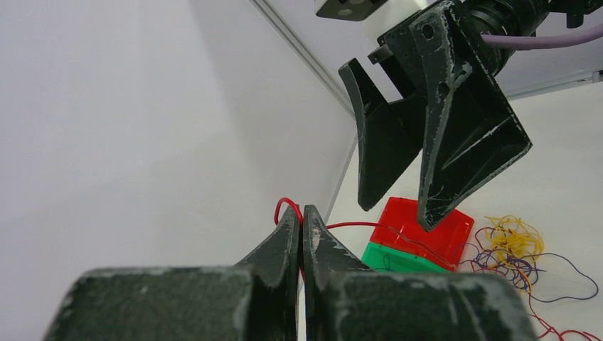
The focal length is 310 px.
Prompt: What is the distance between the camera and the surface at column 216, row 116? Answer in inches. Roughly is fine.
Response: 30 inches.

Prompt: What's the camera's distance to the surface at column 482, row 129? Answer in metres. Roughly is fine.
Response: 0.19 metres.

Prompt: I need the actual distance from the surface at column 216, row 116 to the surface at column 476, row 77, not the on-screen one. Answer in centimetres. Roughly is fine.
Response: 67 centimetres.

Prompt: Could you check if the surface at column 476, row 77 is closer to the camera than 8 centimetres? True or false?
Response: False.

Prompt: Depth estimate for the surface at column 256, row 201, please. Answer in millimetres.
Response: 815 millimetres.

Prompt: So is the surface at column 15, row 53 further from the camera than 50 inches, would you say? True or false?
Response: False.

